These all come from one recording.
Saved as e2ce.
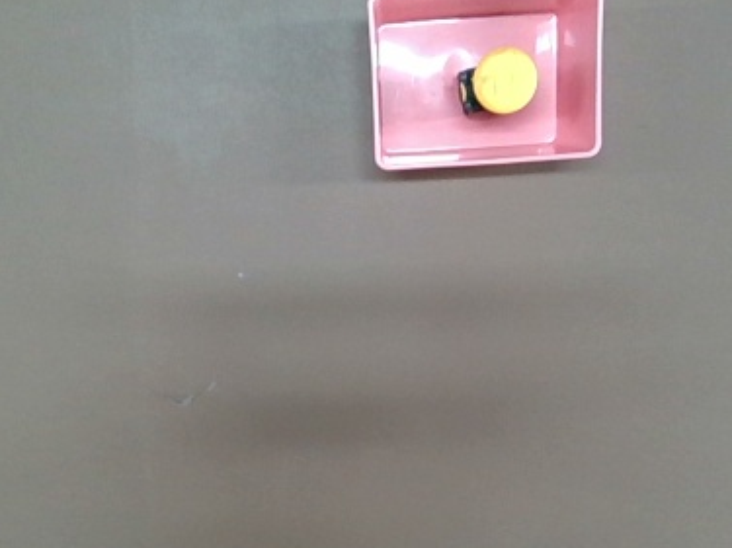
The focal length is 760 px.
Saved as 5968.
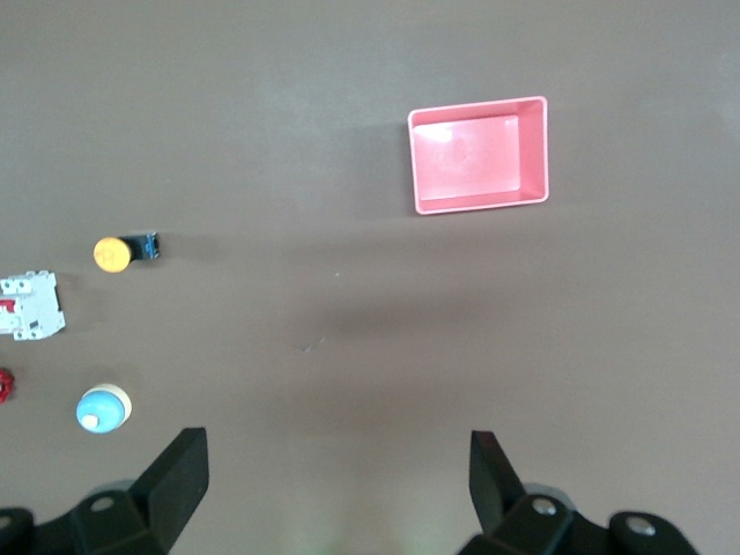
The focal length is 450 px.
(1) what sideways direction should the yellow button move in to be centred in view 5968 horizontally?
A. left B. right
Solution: B.
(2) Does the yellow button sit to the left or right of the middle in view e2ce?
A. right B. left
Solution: A.
